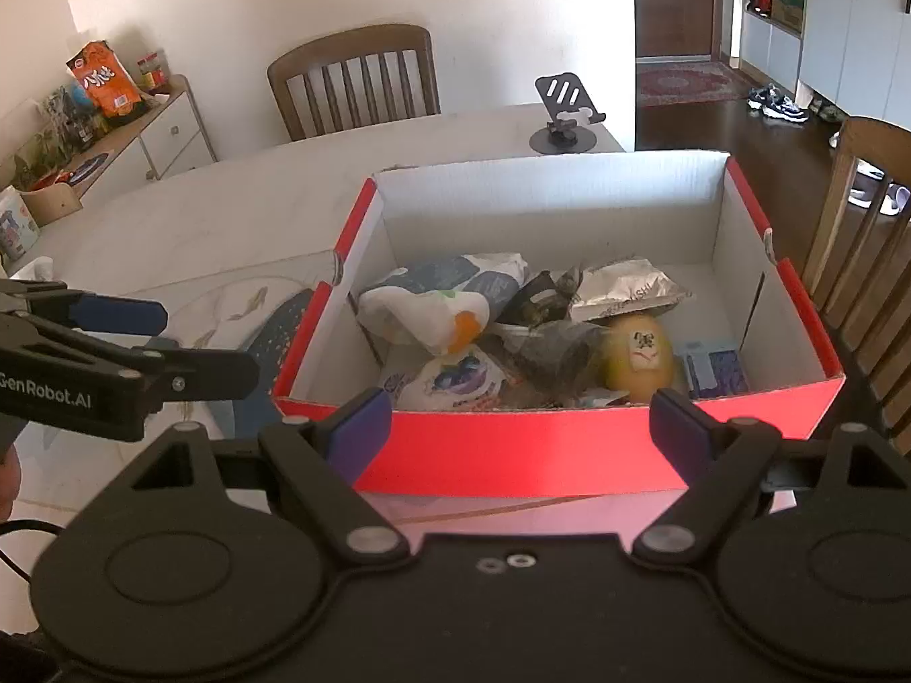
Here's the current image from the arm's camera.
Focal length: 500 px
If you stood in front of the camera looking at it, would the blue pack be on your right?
no
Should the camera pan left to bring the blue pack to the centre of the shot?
no
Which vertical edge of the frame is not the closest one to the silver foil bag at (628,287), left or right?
left
